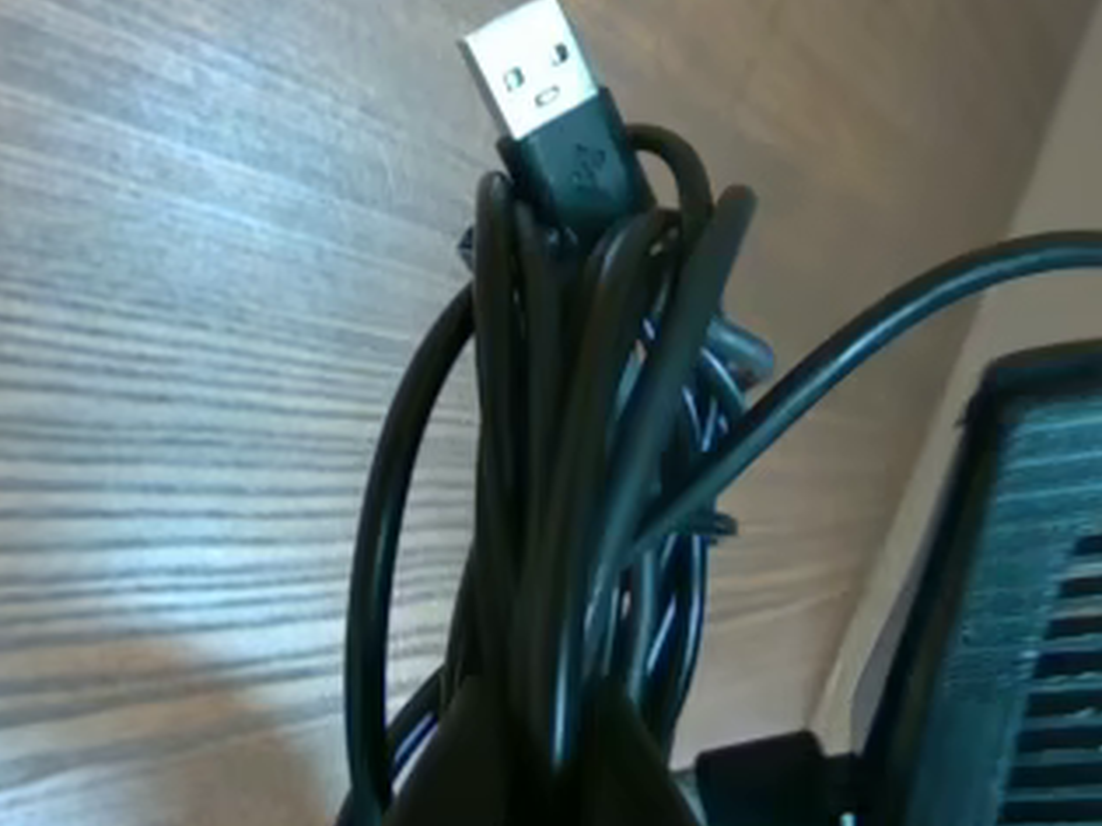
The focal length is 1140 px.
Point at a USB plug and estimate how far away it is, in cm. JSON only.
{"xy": [568, 148], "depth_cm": 11.9}
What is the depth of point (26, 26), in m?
0.245
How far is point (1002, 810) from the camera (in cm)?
12.4
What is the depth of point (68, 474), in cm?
29.2
